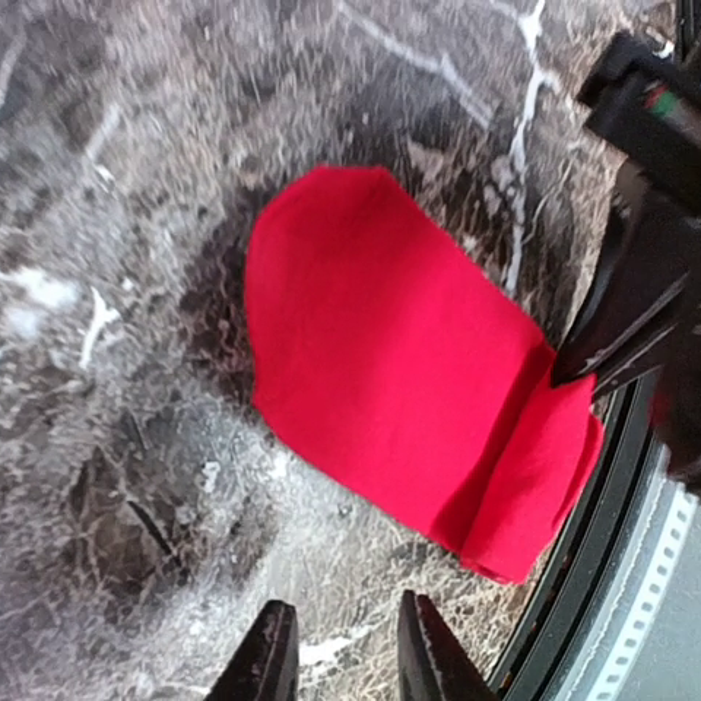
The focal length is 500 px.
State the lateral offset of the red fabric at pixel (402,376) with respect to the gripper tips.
Right 1.6 centimetres.
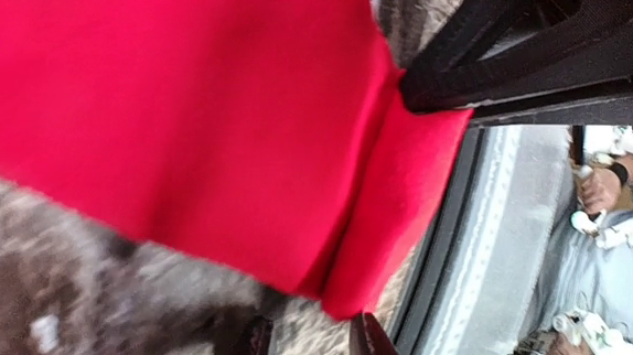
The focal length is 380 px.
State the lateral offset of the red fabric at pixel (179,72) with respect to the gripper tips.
Left 2.6 centimetres.
